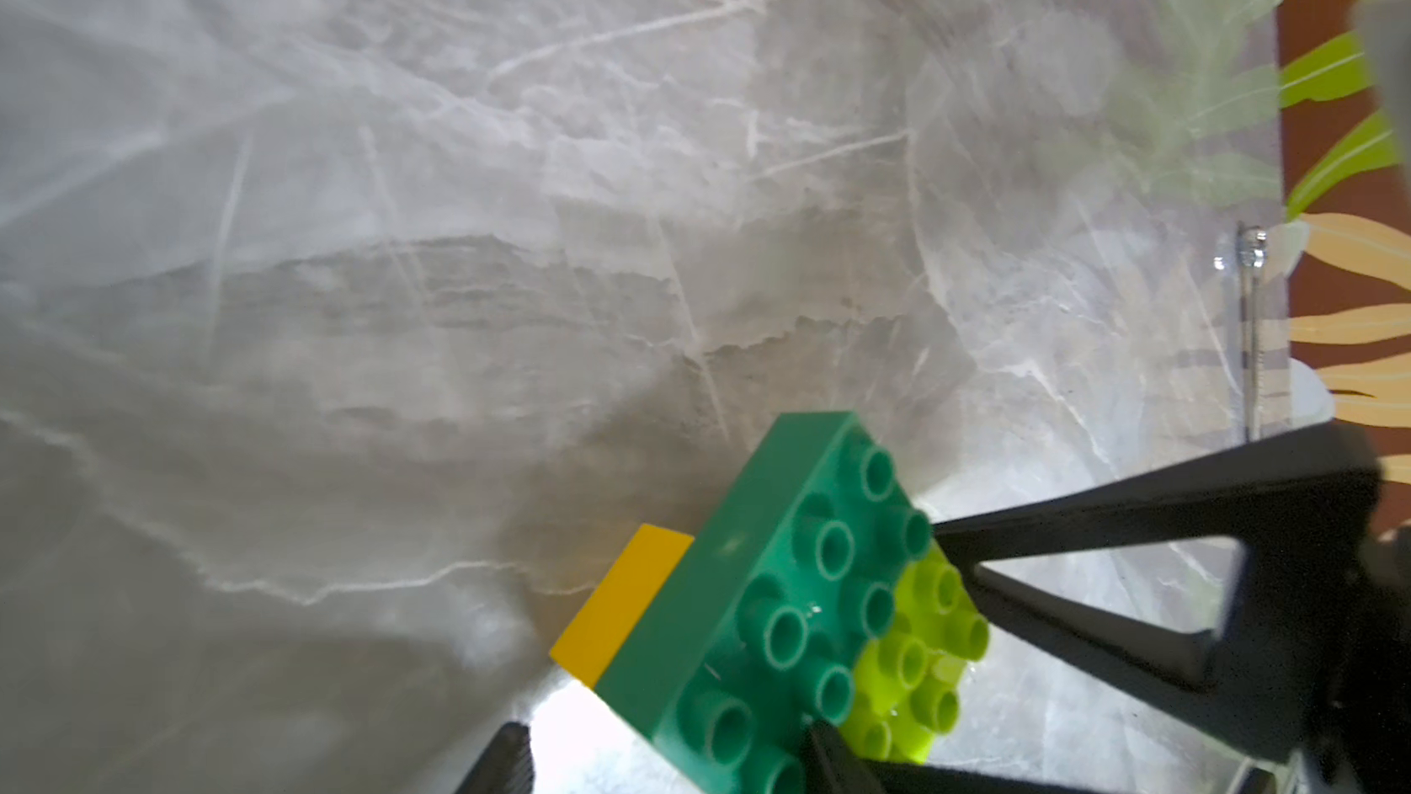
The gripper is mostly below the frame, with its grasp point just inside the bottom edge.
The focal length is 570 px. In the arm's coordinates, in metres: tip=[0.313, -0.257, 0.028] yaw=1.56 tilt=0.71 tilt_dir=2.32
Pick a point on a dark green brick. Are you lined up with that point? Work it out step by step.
Dark green brick: pixel (775, 620)
Spot straight below the gripper: (661, 759)
Offset right in the picture ≈ 0.012 m
Offset up in the picture ≈ 0.024 m
Picture right, in the arm's axes = (cos(yaw), sin(yaw)) = (cos(1.56), sin(1.56)) = (0.011, 1.000)
Picture up, in the arm's axes = (-sin(yaw), cos(yaw)) = (-1.000, 0.011)
Move = offset right × picture right + offset up × picture up = 0.012 × (0.011, 1.000) + 0.024 × (-1.000, 0.011) = (-0.024, 0.012) m
Target = tip + move = (0.313, -0.257) + (-0.024, 0.012) = (0.289, -0.245) m
Distance to move = √((-0.024)² + 0.012²) = 0.027 m
Lined up (within 0.02 m)? 0.027 ≥ 0.02, so no
